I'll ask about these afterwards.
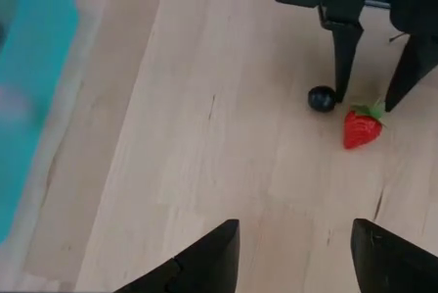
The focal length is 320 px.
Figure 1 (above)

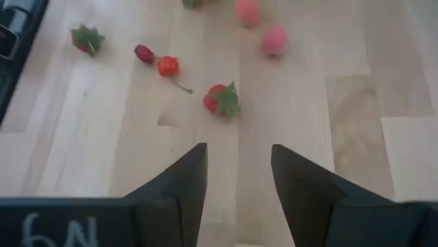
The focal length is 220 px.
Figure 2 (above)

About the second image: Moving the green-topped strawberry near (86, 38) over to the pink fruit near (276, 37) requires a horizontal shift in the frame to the right.
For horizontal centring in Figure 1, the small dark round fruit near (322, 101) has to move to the left.
